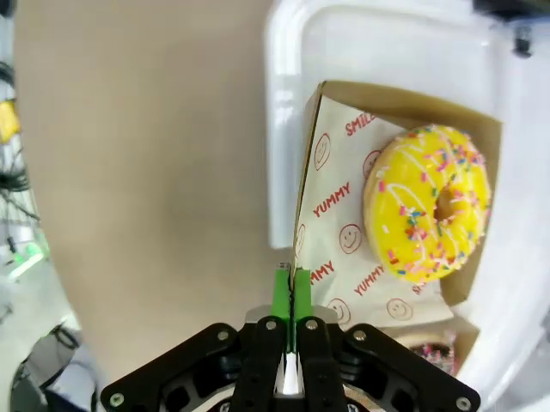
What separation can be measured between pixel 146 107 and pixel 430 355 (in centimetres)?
31.4

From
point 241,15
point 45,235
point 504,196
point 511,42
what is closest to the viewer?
point 511,42

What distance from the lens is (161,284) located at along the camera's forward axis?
27.8 centimetres

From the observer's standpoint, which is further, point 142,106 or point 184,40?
point 142,106

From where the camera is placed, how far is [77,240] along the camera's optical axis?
0.881 ft

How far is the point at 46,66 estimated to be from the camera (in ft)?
0.661

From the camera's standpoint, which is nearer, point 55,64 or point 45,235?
point 55,64

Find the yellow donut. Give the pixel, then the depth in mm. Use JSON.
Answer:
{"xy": [404, 227], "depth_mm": 141}

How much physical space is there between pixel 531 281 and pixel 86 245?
45.0 cm

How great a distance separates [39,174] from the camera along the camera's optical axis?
0.244 m

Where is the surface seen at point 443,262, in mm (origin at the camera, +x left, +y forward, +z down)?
(-90, 151, 27)

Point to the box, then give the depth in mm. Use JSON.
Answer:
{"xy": [413, 101], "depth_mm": 145}

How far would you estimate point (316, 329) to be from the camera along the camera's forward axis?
103mm

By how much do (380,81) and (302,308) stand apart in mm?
151

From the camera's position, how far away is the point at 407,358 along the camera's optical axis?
0.285 ft

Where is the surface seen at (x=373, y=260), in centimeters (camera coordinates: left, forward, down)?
(-5.4, 16.5, 2.7)

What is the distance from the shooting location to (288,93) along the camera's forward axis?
17.6cm

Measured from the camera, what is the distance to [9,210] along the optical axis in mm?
433

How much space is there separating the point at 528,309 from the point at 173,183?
0.378m
